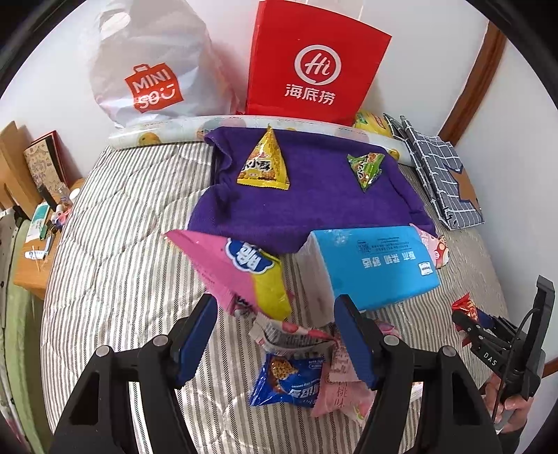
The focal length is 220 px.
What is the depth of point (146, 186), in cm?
26.8
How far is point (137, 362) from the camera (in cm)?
6.2
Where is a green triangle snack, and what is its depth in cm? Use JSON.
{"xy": [366, 168], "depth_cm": 31.9}
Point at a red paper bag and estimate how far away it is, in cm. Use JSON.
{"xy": [314, 63], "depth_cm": 27.6}
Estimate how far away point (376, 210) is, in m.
0.314
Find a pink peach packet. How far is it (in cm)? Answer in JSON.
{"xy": [343, 393], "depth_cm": 15.4}
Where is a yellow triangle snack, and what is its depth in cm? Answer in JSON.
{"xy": [265, 162], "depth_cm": 27.8}
